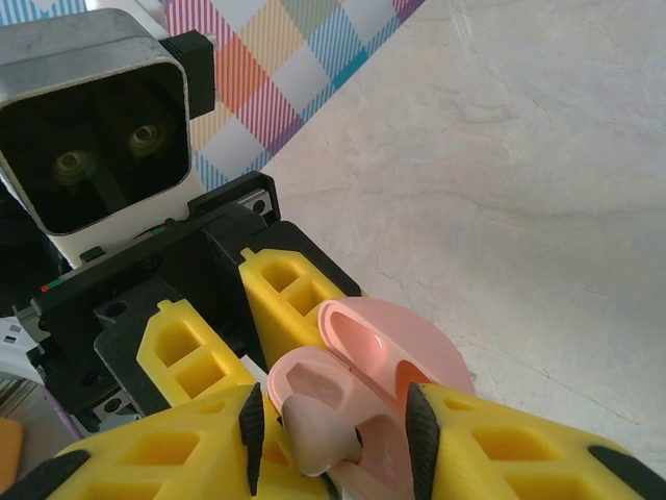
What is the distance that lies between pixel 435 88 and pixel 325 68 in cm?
24.9

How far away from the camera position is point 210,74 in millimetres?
116

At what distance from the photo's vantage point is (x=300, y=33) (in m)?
0.68

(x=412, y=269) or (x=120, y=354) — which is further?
(x=412, y=269)

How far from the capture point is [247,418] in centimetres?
7.9

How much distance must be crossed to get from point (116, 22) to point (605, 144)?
0.44 m

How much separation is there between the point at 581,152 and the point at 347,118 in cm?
34.4

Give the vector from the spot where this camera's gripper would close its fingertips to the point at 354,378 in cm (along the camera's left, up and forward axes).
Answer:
(-0.5, 0.3, 1.0)

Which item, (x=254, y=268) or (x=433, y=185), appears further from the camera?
(x=433, y=185)

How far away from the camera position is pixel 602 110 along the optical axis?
16.27 inches

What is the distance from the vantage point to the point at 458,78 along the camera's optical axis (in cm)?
55.2

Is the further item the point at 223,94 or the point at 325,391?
the point at 223,94

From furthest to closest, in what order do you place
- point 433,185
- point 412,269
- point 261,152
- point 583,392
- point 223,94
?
point 261,152, point 223,94, point 433,185, point 412,269, point 583,392

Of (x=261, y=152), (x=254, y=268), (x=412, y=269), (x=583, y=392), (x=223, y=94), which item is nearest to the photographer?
(x=254, y=268)

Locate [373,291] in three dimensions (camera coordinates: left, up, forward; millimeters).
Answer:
(-49, -44, 450)

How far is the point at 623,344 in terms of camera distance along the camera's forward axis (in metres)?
0.30

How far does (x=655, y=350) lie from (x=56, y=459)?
14.32 inches

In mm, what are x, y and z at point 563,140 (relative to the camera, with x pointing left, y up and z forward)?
(-244, 115, 420)

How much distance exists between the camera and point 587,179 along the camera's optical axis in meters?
0.39

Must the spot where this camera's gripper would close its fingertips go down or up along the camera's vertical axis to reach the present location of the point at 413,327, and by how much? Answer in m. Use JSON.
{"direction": "up", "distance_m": 0.017}

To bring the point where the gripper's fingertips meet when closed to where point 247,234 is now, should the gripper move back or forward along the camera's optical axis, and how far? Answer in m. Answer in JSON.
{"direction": "forward", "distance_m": 0.039}

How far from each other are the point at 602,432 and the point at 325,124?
543 millimetres

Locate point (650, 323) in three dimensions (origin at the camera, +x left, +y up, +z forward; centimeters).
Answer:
(-24.1, -5.4, 30.3)

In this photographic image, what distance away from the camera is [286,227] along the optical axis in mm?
137

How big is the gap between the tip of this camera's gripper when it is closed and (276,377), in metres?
0.02

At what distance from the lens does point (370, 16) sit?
2.396 feet

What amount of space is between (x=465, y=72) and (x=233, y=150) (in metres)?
0.40
